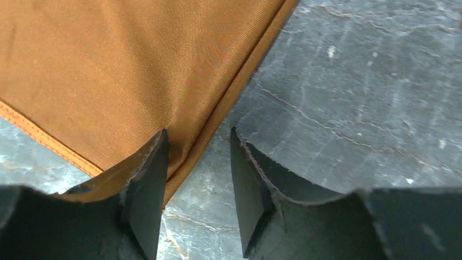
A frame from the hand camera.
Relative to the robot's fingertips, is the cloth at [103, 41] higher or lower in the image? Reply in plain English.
In the image, the cloth at [103, 41] appears higher than the robot's fingertips.
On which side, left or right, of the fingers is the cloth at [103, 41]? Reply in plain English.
Should be left.
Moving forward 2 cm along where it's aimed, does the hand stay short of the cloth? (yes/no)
yes
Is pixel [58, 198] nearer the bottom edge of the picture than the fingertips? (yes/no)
Yes.
